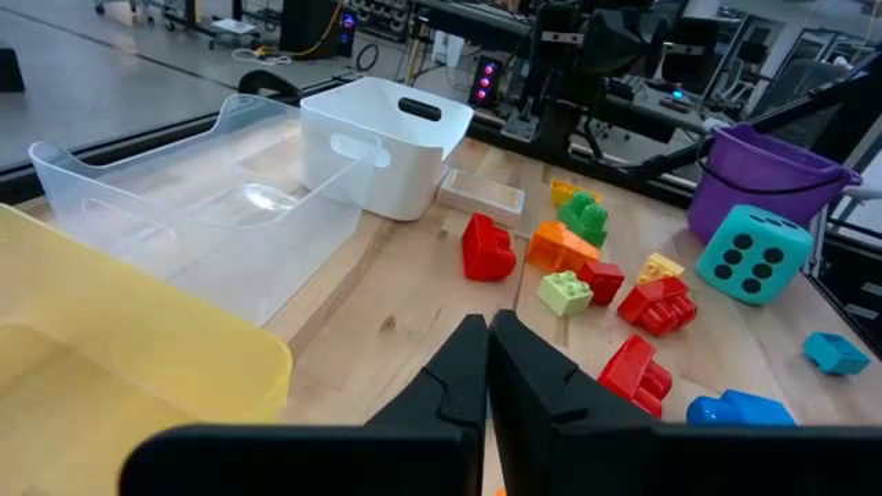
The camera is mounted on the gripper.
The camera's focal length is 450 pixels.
### Relative to the orange block at [558, 250], is the small blue square block at [828, 349] on the left or the right in the image?
right

### quick one: in the image, would the small blue square block at [828, 349] go down or up to get to the orange block at [558, 250]?
up

